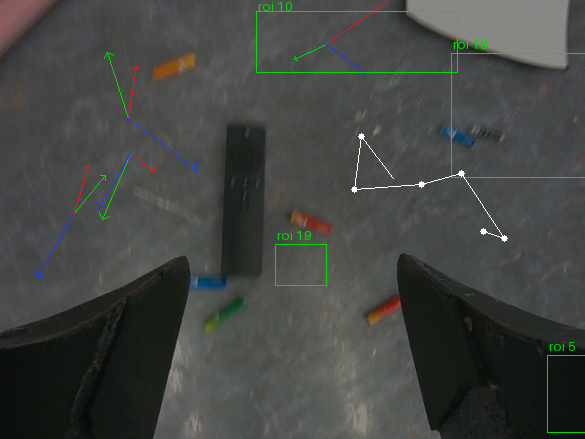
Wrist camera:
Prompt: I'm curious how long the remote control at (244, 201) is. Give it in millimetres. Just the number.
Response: 151

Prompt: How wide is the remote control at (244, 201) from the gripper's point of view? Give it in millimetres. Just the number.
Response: 38

